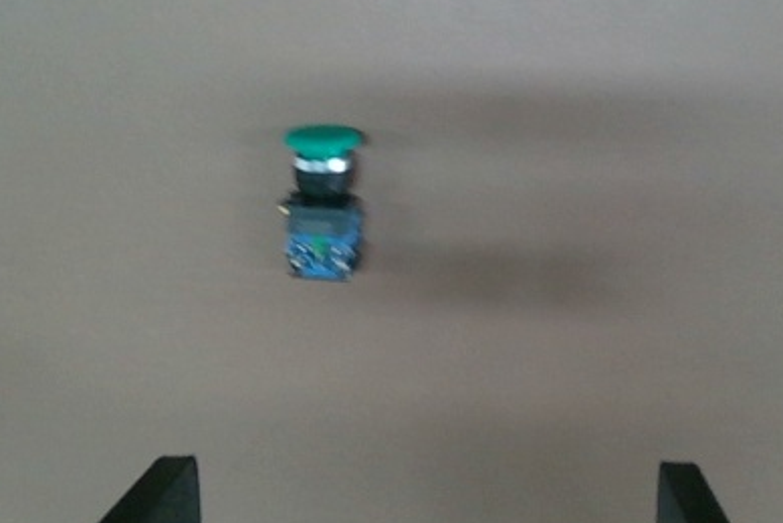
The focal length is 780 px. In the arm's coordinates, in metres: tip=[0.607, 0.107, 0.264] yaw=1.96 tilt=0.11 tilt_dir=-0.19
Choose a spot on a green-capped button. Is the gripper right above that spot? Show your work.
Green-capped button: pixel (317, 142)
Where the gripper would land: (492, 202)
Gap right in the image: about -0.090 m
Gap up in the image: about 0.037 m
Image right, in the arm's axes = (cos(yaw), sin(yaw)) = (cos(1.96), sin(1.96)) = (-0.379, 0.925)
Image up, in the arm's axes = (-sin(yaw), cos(yaw)) = (-0.925, -0.379)
Move = gap right * image right + gap up * image up = -0.090 * (-0.379, 0.925) + 0.037 * (-0.925, -0.379) = (0.000, -0.097) m
New position = tip + move = (0.607, 0.107) + (0.000, -0.097) = (0.607, 0.010) m
Distance to move = sqrt(0.000^2 + (-0.097)^2) = 0.097 m
Lined up (within 0.02 m)? 0.097 >= 0.02, so no
